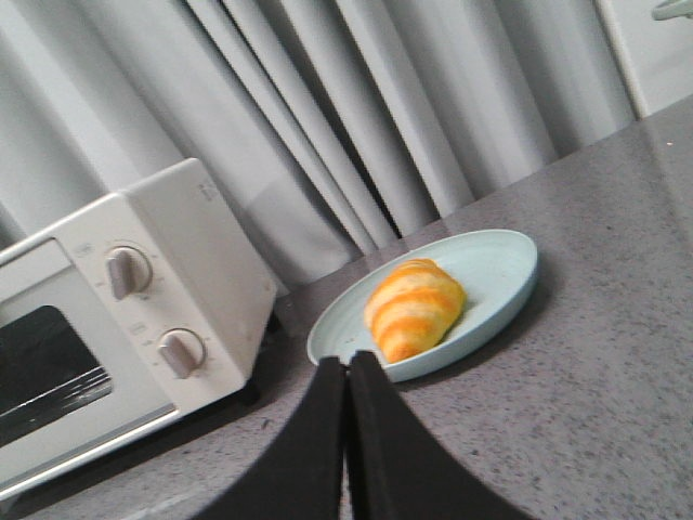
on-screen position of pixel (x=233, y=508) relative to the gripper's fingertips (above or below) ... below
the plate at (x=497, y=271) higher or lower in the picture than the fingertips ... higher
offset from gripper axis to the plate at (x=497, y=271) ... 12.7 centimeters right / 10.3 centimeters down
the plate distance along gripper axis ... 30.9 centimeters
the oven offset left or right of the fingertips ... 17.3 centimeters left
